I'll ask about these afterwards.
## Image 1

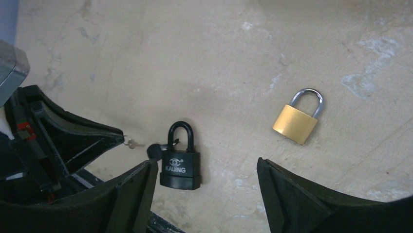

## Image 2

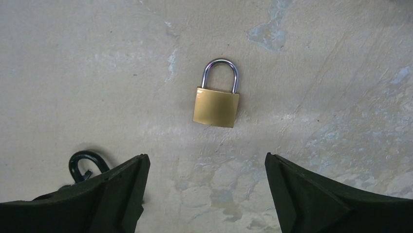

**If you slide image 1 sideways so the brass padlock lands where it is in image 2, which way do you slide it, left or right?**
left

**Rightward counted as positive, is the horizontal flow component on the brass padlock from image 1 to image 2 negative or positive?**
negative

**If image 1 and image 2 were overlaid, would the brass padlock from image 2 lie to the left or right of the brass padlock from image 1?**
left

